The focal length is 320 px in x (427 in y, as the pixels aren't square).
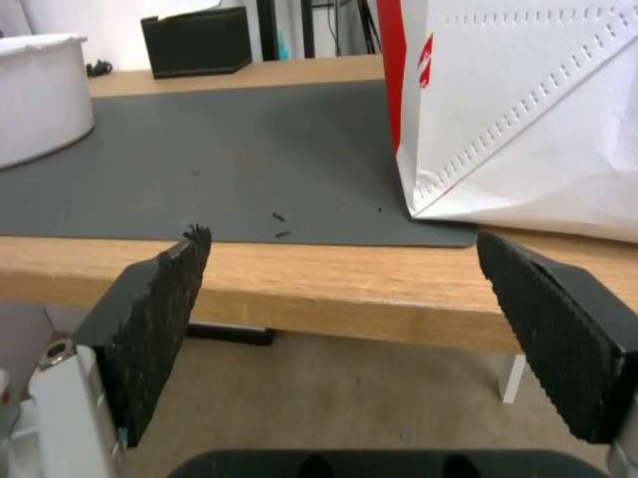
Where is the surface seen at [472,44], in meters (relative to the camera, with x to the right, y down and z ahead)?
(0.091, -0.088, 0.194)

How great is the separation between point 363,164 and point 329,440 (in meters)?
0.85

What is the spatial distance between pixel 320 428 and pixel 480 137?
37.78 inches

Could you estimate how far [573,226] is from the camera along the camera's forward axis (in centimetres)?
20.4

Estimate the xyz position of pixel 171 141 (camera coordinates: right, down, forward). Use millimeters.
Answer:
(-199, -96, 424)

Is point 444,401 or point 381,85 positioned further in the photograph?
point 444,401

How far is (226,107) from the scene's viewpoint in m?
0.51

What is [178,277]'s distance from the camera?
0.348 ft

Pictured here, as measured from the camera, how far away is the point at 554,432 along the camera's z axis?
93.2 cm

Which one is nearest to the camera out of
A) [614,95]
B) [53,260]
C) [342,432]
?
[614,95]

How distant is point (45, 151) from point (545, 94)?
1.754 feet

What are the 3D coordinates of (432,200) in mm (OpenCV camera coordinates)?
(80, -20, 233)

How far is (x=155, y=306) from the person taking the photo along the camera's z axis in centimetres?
9.2

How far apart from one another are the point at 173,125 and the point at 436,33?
0.40m

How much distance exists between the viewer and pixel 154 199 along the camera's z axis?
31.6cm

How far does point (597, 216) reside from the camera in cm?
19.6

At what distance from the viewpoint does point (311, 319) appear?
223 mm

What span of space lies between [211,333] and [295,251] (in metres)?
1.18

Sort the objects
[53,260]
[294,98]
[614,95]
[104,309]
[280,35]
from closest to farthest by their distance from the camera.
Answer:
[104,309]
[614,95]
[53,260]
[294,98]
[280,35]

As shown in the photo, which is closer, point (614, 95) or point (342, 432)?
point (614, 95)

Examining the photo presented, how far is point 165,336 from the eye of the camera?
96 mm

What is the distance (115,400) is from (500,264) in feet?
0.40

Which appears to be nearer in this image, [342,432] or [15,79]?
[15,79]
